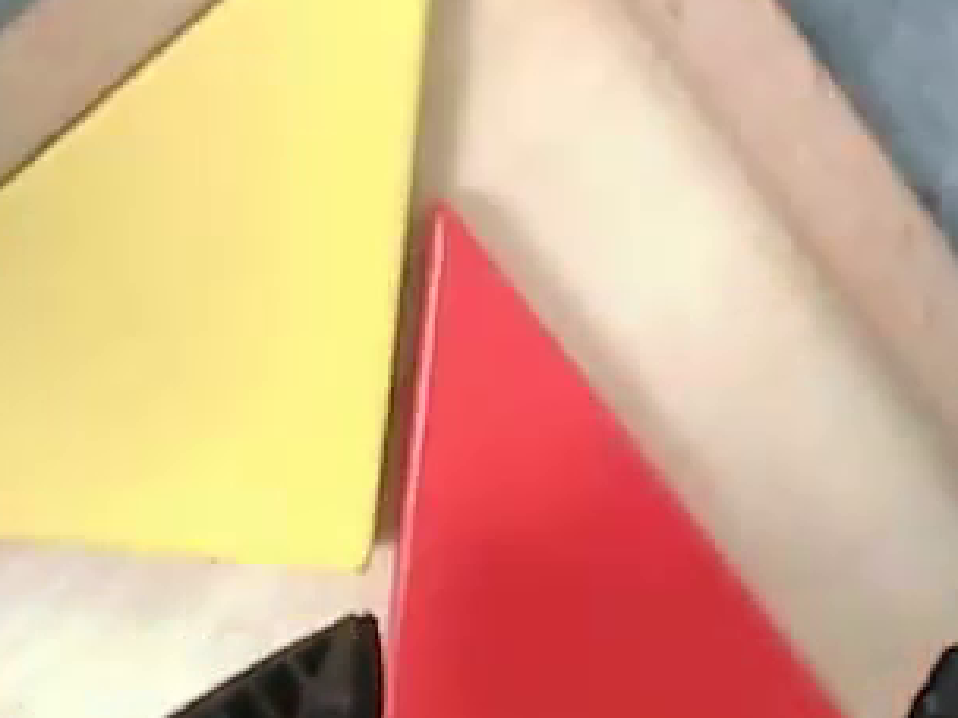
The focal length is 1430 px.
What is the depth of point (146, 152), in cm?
13.5
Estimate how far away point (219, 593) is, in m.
0.152
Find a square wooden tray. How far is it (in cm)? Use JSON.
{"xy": [754, 92], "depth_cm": 14.2}
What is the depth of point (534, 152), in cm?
14.4
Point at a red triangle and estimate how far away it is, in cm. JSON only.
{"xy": [565, 662], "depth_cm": 15.3}
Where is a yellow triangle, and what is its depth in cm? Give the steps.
Location: (124, 344)
Endpoints: (35, 160), (367, 551)
Size in pixels = sqrt((367 - 35)^2 + (551 - 160)^2) = 513 px
Real size ≈ 4.9 cm
Distance = focal length * real size / size in pixels = 1430 * 4.9 / 513 = 13.7 cm
